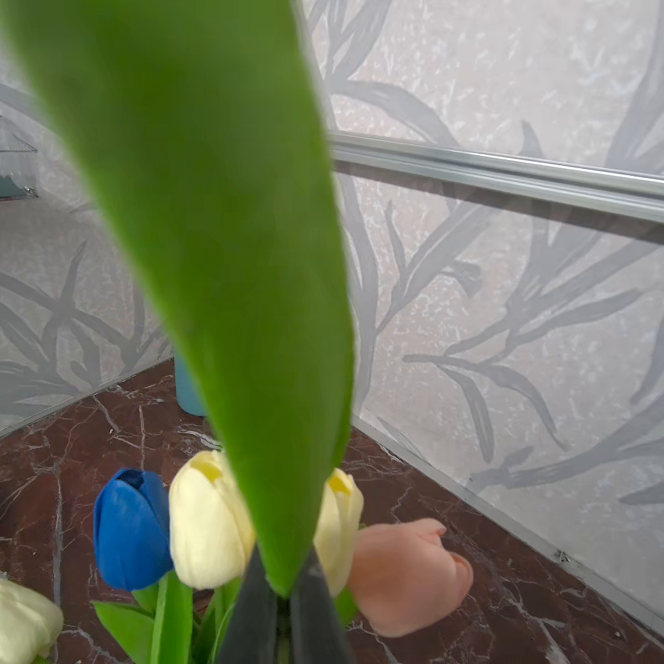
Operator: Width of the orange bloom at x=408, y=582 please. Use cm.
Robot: ~3.8 centimeters
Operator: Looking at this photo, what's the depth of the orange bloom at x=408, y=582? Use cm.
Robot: ~13.4 centimeters
